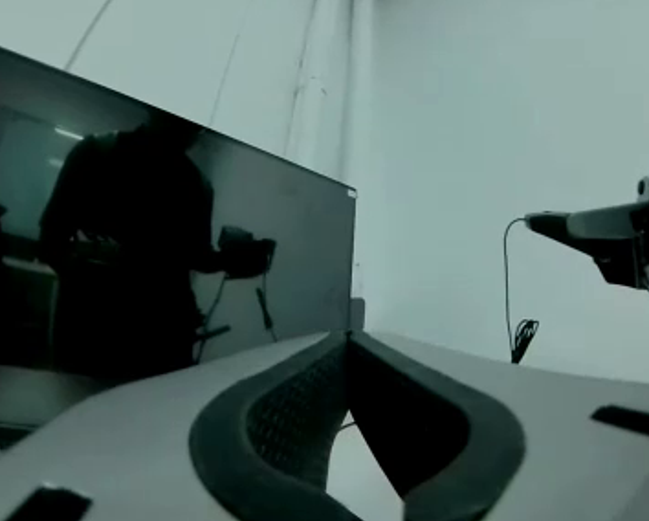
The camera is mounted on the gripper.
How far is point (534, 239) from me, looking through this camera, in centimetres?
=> About 63.8 centimetres from the camera.
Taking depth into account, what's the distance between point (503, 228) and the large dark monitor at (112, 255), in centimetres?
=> Roughly 85.7 centimetres.
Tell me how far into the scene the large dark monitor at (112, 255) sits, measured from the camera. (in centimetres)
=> Around 24.9 centimetres.
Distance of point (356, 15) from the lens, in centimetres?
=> Depth: 83.9 centimetres.
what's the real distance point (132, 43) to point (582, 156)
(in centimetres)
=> Roughly 112.3 centimetres in a straight line.
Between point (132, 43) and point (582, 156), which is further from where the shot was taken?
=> Point (582, 156) is farther.
